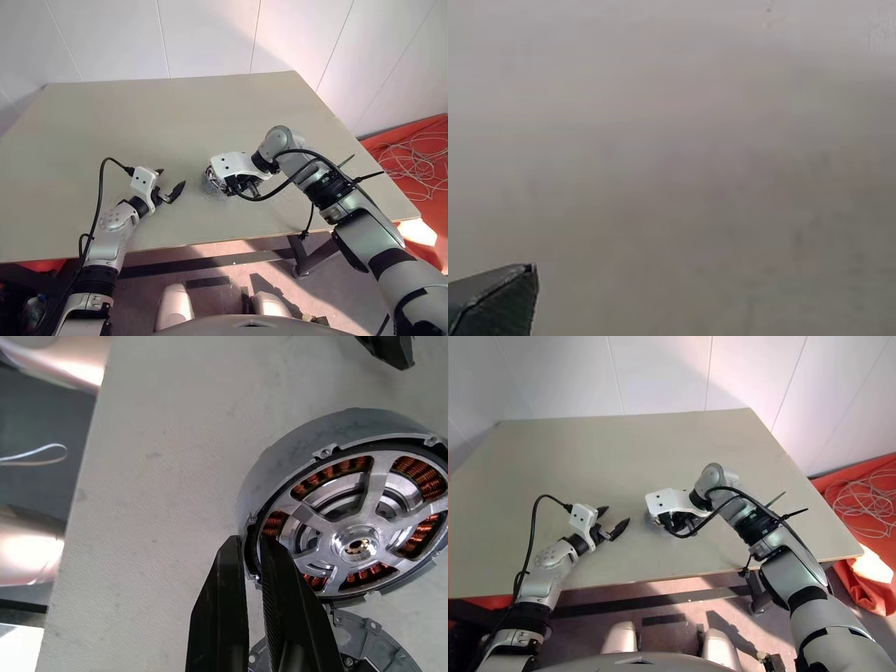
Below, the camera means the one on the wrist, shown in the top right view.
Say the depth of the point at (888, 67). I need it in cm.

Approximately 21.1 cm

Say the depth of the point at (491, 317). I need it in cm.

Approximately 8.1 cm

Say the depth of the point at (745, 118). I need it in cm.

Approximately 19.6 cm

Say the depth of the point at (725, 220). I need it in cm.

Approximately 16.1 cm

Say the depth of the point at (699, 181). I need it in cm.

Approximately 17.5 cm

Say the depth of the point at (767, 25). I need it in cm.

Approximately 23.9 cm

